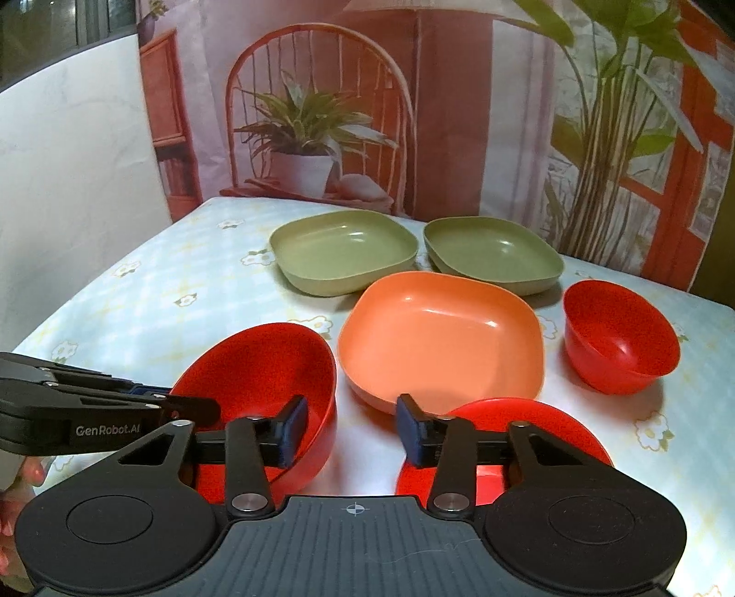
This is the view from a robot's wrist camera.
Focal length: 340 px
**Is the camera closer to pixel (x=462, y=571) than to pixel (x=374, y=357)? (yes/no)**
yes

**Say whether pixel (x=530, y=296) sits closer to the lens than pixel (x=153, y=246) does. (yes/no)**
yes

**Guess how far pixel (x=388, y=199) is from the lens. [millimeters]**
approx. 562 millimeters

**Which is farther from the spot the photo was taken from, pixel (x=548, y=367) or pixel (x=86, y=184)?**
pixel (x=86, y=184)

